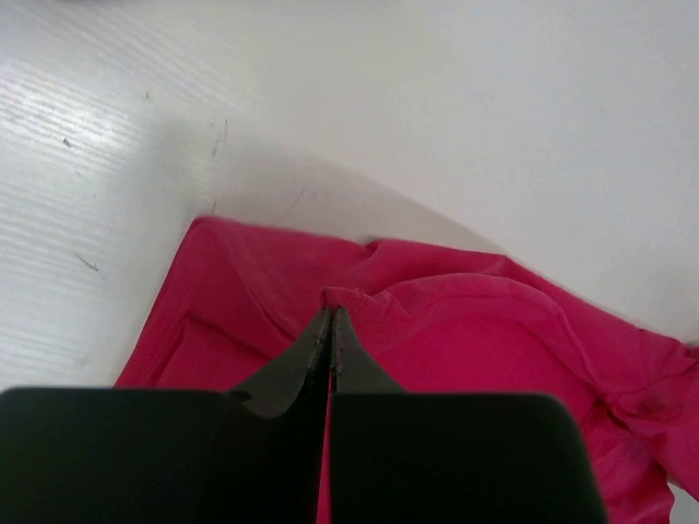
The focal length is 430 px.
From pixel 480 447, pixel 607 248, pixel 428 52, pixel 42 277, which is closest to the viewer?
pixel 480 447

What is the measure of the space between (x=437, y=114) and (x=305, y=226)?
0.114 m

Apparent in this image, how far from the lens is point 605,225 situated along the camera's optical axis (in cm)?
36.6

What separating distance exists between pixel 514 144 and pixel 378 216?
0.120 metres

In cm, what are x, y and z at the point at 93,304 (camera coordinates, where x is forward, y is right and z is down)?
(21.8, -13.1, 1.9)

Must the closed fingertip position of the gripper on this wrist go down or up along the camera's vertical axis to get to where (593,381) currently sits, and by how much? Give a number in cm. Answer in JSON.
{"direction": "down", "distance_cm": 8.6}

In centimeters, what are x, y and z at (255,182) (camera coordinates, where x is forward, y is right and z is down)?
(23.9, -5.3, -4.6)

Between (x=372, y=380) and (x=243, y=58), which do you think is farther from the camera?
(x=243, y=58)

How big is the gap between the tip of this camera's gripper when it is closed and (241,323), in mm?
110

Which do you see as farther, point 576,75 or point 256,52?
point 576,75

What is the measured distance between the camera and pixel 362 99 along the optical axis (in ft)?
0.833

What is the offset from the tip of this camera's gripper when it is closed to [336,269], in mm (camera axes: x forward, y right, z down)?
(110, -2, -15)

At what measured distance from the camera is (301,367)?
0.303ft

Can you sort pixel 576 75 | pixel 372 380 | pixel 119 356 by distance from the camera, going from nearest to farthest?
1. pixel 372 380
2. pixel 119 356
3. pixel 576 75

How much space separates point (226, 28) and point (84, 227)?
12.3 centimetres

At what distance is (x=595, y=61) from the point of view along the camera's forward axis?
12.75 inches

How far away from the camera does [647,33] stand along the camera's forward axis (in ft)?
1.116

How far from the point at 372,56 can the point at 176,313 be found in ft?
0.608

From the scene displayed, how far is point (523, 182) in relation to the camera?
31.8 centimetres

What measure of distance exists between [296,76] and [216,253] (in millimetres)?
107

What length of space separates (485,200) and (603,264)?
0.152 meters

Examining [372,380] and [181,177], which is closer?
[372,380]

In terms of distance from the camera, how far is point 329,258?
0.257 meters

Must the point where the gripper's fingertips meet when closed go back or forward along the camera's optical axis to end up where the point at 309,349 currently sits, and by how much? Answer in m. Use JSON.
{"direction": "back", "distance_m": 0.046}

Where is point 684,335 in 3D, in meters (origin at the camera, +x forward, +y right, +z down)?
(0.455, 0.359, 0.075)

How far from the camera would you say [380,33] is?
9.85 inches

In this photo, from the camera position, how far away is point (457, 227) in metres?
0.301
